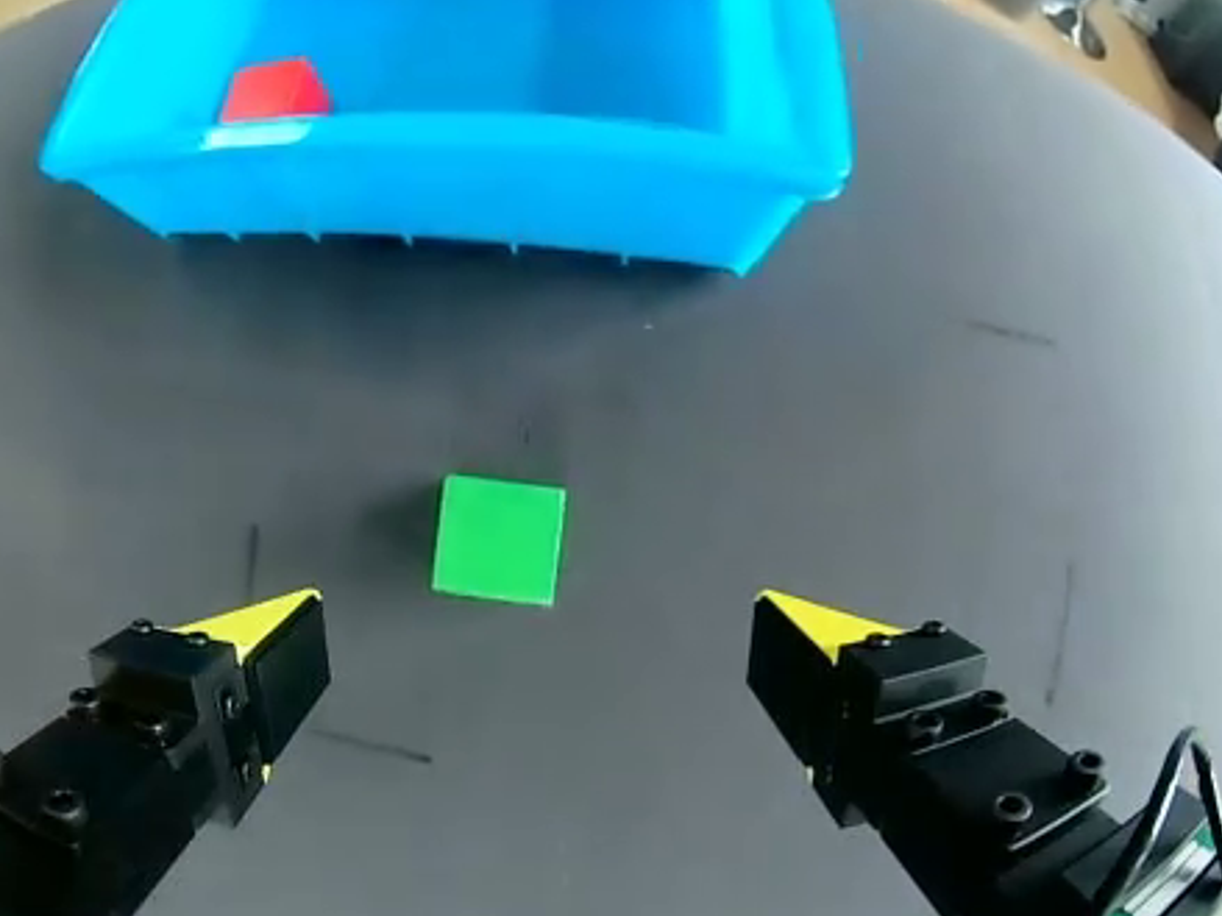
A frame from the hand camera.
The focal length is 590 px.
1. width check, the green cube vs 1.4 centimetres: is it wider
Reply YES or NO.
YES.
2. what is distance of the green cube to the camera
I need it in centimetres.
14.0 centimetres.
